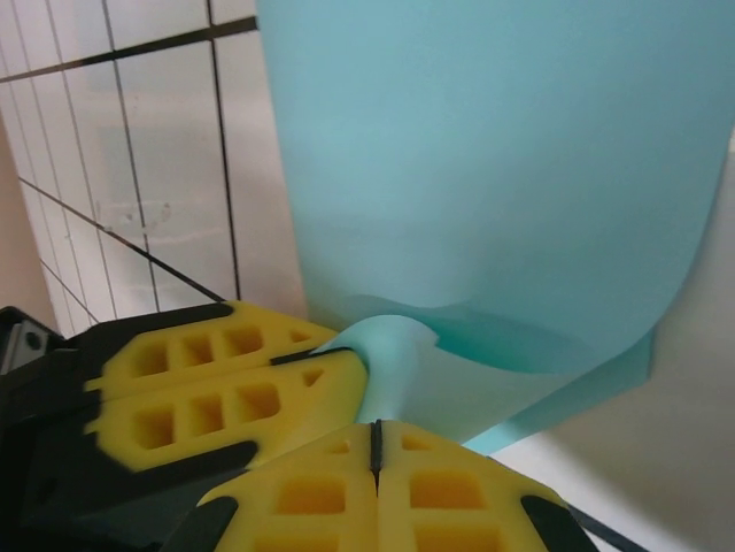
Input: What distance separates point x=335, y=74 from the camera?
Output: 110 mm.
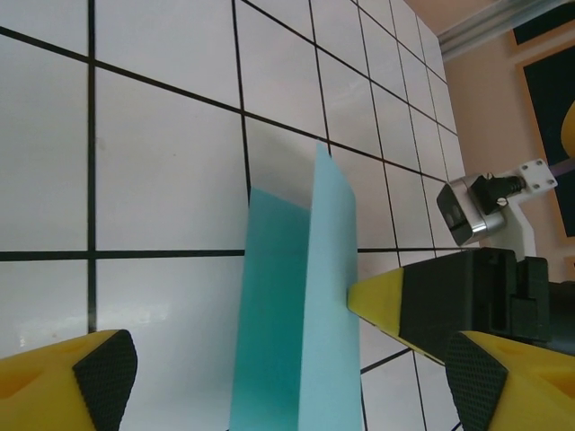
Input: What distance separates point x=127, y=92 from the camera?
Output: 192 mm.
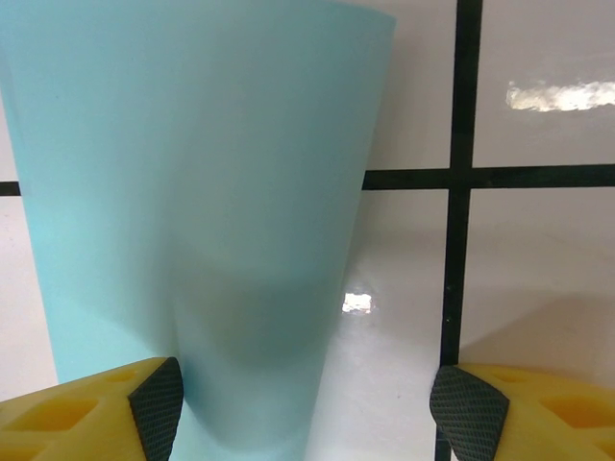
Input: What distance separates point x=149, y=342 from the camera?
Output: 95 mm.
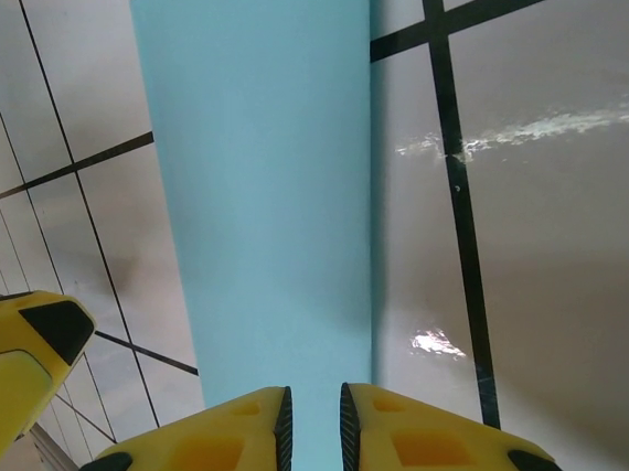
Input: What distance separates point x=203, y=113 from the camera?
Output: 134 mm.
